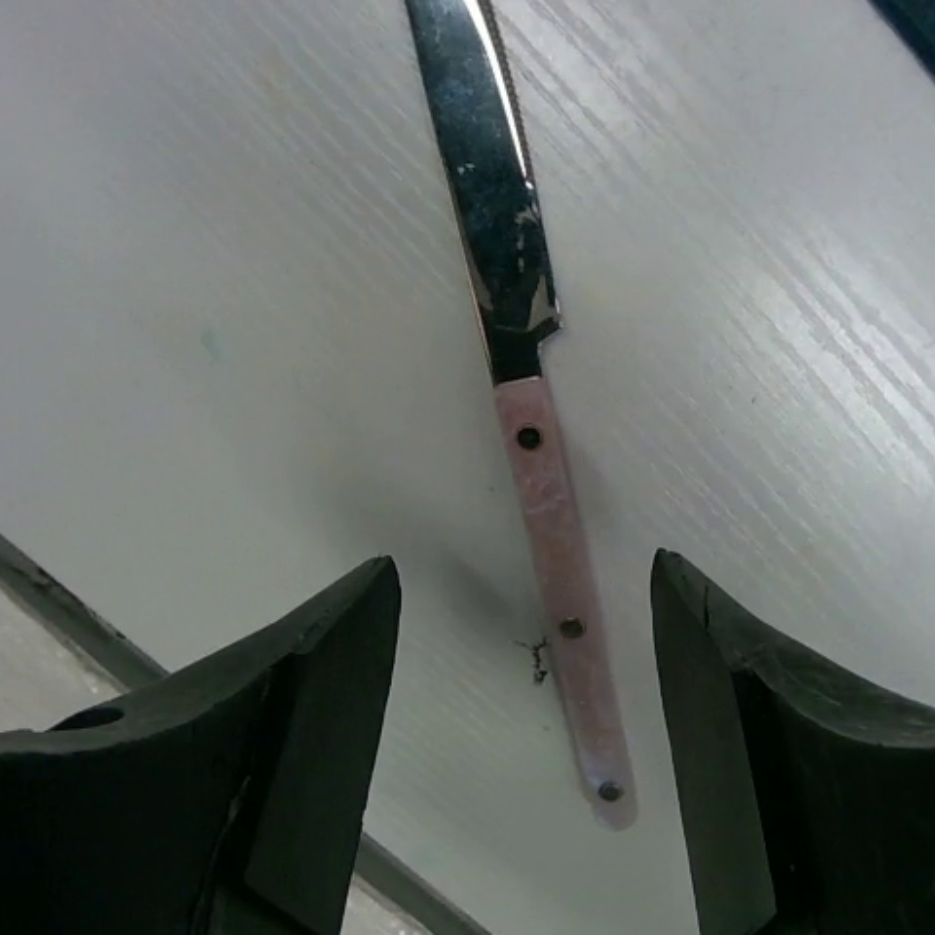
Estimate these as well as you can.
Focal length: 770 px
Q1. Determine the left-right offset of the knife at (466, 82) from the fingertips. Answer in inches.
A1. 0.4 in to the left, roughly.

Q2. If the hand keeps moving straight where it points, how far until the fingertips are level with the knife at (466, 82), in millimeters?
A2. It's 73 mm.

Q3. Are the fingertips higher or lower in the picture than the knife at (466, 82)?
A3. The fingertips are lower in the picture.

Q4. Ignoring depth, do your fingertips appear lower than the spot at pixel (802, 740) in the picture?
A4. No.

